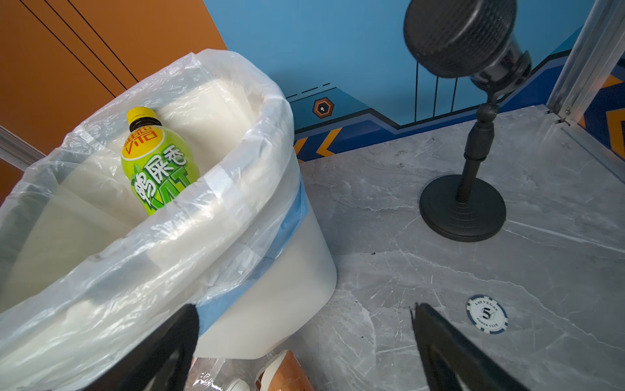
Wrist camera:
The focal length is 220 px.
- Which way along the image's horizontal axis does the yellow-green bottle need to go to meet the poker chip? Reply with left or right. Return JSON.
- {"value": "right"}
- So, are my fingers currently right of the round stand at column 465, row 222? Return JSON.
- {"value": false}
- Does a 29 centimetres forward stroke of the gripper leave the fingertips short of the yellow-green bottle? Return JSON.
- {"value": false}
